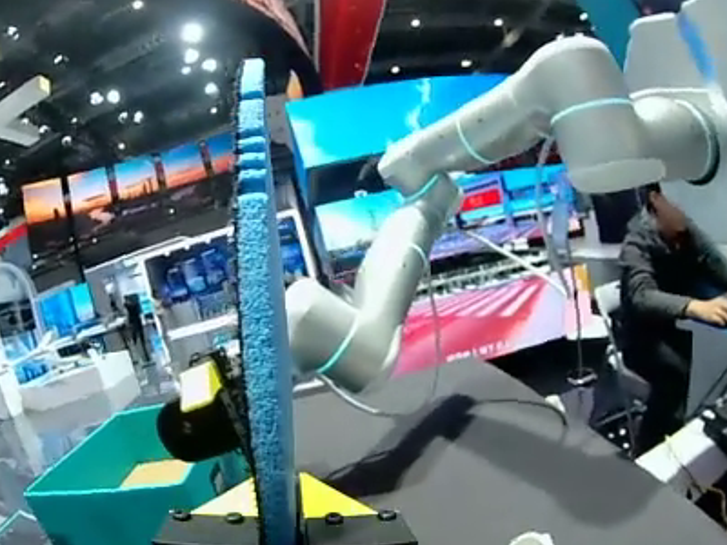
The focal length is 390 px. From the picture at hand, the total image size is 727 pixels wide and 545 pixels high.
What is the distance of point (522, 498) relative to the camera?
1.384 ft

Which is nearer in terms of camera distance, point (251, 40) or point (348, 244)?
point (348, 244)

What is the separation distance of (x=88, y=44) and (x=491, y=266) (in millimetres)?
5257

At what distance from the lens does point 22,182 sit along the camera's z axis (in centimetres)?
502.1

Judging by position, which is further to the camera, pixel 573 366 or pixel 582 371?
pixel 573 366

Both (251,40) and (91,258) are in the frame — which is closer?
(251,40)

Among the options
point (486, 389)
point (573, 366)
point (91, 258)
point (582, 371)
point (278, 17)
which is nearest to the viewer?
point (486, 389)

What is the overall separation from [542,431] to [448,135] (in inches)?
20.47

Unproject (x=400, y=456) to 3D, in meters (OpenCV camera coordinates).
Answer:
(0.072, 0.313, 0.608)

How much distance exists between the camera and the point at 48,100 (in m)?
3.824

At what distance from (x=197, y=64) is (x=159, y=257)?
3.331 meters

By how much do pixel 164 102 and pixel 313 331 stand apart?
6.418 metres

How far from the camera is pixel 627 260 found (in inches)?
48.40

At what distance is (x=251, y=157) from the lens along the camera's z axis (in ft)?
0.267

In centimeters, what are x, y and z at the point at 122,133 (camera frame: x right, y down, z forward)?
(-409.8, -269.0, 559.0)

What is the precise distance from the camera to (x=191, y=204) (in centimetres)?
608.8

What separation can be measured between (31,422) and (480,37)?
902.8cm

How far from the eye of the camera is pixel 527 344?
8.741ft

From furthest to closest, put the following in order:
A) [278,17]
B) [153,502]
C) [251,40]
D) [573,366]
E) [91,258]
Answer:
1. [91,258]
2. [251,40]
3. [278,17]
4. [573,366]
5. [153,502]

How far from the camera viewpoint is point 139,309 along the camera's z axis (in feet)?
18.887

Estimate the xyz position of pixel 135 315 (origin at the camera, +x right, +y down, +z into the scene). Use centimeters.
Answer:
(-386.1, 62.6, 571.3)

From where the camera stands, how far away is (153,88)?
483.6 cm

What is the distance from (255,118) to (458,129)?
559 mm
